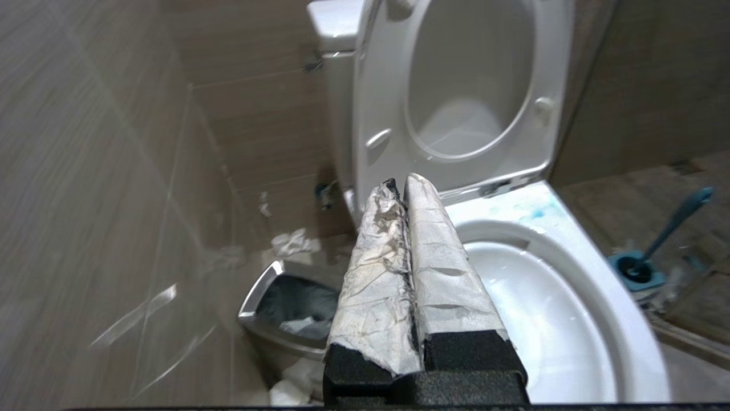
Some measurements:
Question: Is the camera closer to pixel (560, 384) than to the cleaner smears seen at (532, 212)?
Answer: Yes

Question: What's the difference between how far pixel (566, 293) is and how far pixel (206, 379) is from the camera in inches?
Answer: 6.3 inches

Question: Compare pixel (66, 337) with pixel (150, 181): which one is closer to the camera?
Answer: Pixel (66, 337)

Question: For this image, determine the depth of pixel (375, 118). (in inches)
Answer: 24.0 inches

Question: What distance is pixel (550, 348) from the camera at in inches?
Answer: 27.0 inches

